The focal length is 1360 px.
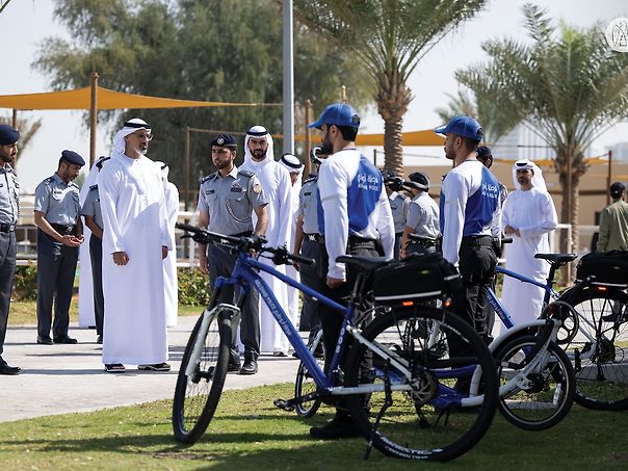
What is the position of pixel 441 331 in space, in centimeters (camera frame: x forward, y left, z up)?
(716, -67, -50)

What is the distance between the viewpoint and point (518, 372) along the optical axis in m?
8.05

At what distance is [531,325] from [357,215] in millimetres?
1233

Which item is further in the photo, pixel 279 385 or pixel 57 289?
pixel 57 289

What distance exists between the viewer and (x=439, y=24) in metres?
29.0

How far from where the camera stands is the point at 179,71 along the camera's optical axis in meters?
52.3

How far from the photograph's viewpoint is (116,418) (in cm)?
873

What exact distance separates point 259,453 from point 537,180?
6305mm

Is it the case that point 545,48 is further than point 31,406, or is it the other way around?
point 545,48

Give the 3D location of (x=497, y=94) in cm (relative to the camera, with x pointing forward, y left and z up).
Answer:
(3628, -488, 376)

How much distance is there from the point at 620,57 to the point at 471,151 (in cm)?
2725

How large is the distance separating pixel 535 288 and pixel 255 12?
4140cm

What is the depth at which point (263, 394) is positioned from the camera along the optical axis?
9998mm

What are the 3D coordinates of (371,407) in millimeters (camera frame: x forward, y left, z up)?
(7455, -316, -938)

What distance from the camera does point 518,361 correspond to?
813cm

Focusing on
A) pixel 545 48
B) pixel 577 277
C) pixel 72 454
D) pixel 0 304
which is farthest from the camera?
pixel 545 48

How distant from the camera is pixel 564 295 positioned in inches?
353

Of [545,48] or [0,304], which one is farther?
[545,48]

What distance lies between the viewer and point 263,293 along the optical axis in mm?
7807

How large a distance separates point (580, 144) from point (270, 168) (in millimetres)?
25085

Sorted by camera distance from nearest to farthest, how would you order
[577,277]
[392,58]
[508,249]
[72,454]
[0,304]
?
1. [72,454]
2. [577,277]
3. [0,304]
4. [508,249]
5. [392,58]

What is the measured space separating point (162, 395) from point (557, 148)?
92.8 ft

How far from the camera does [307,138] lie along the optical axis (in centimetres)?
2539
